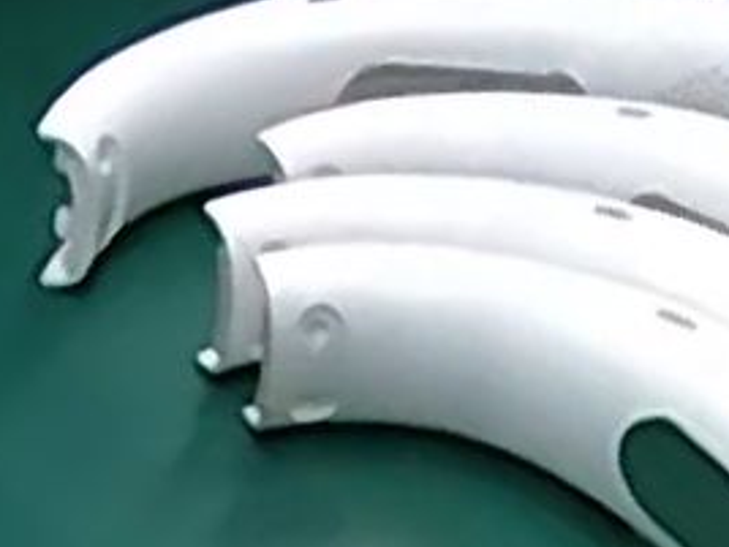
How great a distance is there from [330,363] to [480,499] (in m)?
0.041

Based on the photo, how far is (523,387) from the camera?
1.303 feet

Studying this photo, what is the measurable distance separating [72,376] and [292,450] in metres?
0.056

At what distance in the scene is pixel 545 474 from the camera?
0.406 meters

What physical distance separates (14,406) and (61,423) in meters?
0.012

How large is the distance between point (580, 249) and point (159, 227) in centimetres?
9.9

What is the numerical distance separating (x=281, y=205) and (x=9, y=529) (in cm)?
8.7

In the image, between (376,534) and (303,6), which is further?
(303,6)

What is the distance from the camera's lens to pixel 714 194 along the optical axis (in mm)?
420

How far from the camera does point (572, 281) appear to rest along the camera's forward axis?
395mm

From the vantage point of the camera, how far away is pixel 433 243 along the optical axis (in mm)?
409

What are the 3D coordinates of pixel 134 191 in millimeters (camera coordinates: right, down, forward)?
(-52, -18, 453)

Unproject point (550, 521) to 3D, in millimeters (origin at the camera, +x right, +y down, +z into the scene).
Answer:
(38, 50, 406)

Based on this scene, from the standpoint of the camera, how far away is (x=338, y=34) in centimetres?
47.7

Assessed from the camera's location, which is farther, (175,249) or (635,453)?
(175,249)

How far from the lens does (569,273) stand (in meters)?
0.397

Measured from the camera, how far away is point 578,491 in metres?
0.402

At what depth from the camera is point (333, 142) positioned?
0.438 m

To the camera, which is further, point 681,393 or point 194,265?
point 194,265

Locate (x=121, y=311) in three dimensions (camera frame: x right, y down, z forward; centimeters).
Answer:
(-5.5, 0.9, 44.9)

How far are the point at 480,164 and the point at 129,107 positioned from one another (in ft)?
0.262
